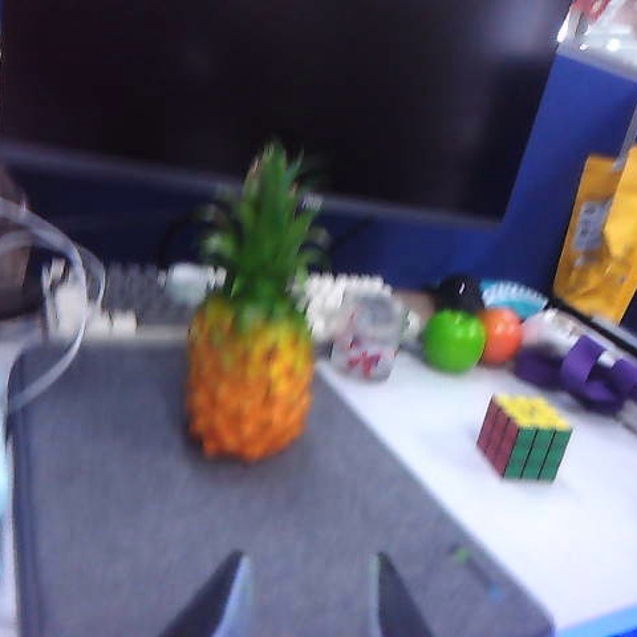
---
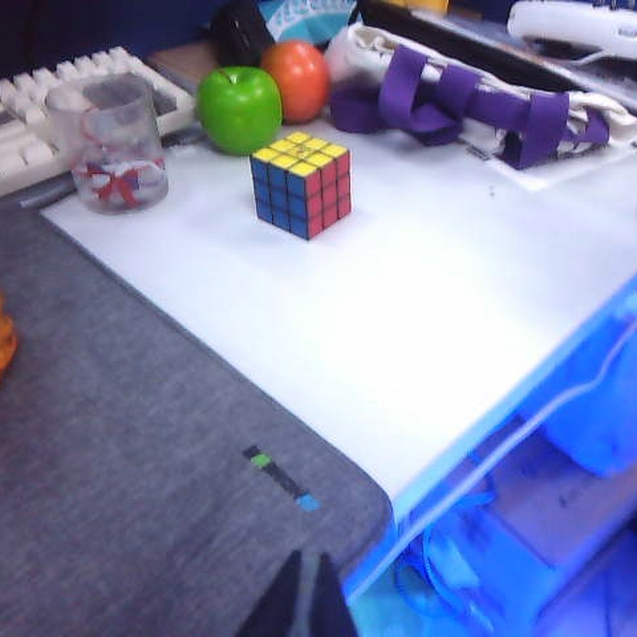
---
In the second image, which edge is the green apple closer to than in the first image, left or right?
Left.
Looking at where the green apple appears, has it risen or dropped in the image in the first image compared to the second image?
Dropped.
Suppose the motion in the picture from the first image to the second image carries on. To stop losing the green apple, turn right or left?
Left.
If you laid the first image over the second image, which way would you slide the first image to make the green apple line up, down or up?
Up.
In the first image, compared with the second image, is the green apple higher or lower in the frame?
Lower.
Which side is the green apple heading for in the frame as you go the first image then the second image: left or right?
Left.
